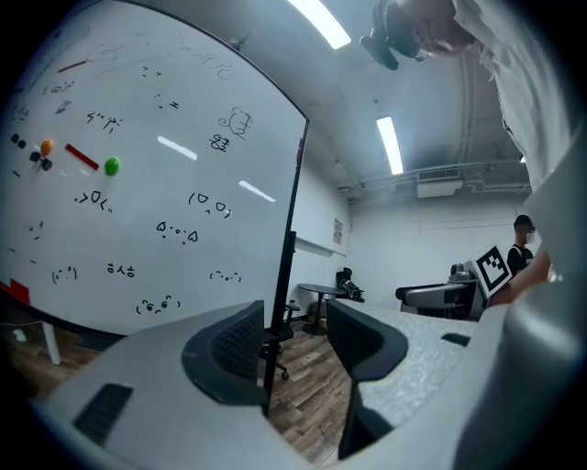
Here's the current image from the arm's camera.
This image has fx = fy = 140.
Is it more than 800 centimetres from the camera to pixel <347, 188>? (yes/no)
No.
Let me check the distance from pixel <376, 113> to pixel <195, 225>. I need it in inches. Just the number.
110
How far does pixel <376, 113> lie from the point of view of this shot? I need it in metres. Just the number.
1.62
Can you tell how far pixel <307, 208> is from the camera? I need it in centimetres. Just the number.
248
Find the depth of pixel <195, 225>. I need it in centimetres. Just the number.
26
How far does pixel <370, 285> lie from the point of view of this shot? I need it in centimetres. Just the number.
304
